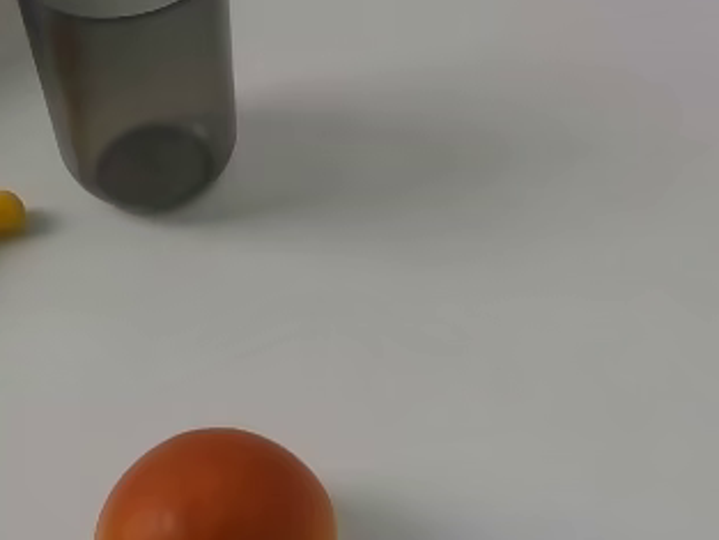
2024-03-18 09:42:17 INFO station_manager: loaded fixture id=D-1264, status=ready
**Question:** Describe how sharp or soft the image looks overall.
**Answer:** The image looks rather soft, with little fine detail.

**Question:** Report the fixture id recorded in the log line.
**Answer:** The fixture id is D-1264.

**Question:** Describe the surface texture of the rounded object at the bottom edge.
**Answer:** Smooth, with a slight sheen

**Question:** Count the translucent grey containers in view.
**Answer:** Just one

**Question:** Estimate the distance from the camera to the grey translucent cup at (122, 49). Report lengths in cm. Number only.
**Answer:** 43.3

